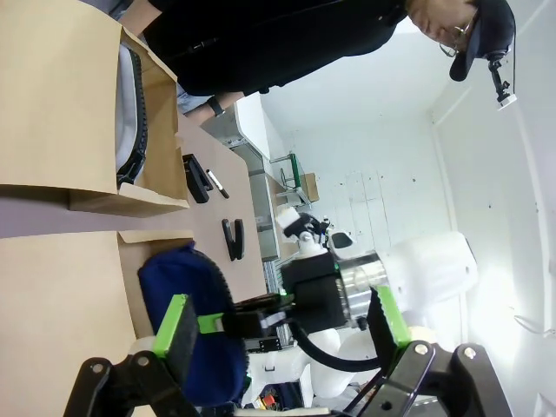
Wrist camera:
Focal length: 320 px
Estimate the camera's range to the box located at <61, 304>. about 22.3 cm
What's the range from the camera to the spot at pixel <346, 82>? about 259.4 cm
What's the camera depth reading for the spot at pixel <170, 291>? about 36.2 cm
Depth check: is the spot at pixel <459, 126> in front of the spot at pixel <311, 36> from the camera's point of view? Reply YES or NO. NO
When you look at this photo, can you tell me which of the two, the spot at pixel <246, 224> or the spot at pixel <502, 187>, is positioned farther away from the camera that took it? the spot at pixel <502, 187>
Give me the range from the camera to the spot at pixel <89, 89>. about 28.3 cm
Say how far the spot at pixel <170, 291> is from the box located at <61, 304>. about 15.2 cm
